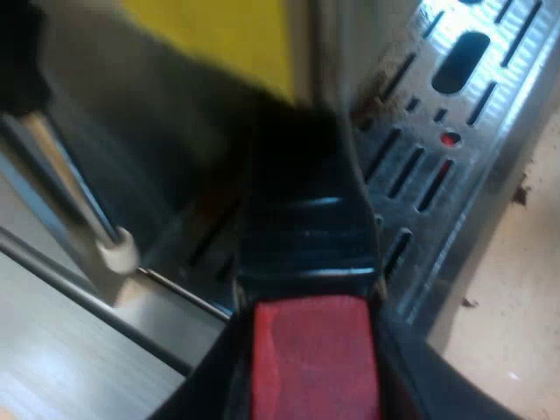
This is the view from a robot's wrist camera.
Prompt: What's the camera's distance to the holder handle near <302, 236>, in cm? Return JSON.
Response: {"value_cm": 9.5}

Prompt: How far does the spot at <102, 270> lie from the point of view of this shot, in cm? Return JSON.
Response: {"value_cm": 22.2}

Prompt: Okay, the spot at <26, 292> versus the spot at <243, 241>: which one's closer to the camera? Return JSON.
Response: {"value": "spot at <243, 241>"}

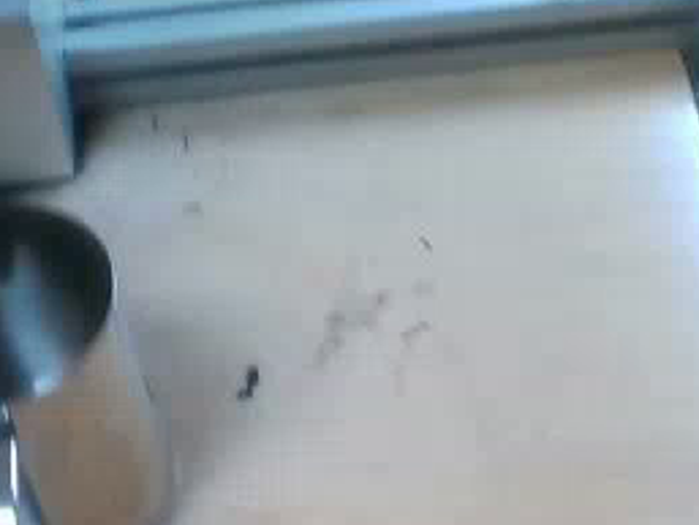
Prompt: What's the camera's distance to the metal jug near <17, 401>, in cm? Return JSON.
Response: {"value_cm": 41.8}

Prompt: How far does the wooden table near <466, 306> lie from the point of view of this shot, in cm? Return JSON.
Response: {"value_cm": 54.5}

